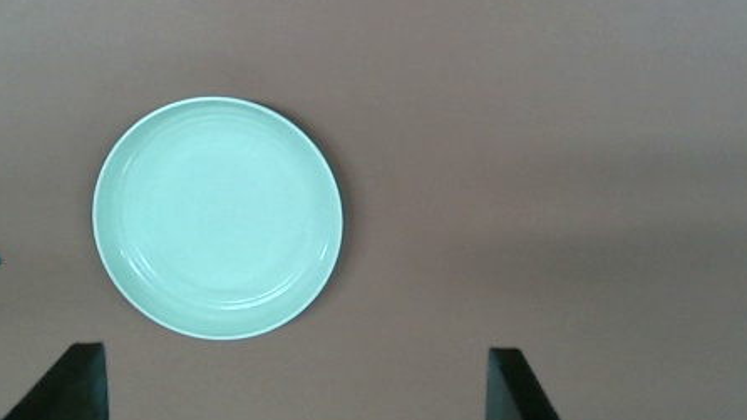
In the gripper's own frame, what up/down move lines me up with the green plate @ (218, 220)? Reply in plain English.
Go 6.0 cm down.
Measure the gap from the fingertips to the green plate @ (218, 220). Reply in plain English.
I estimate 38.1 cm.
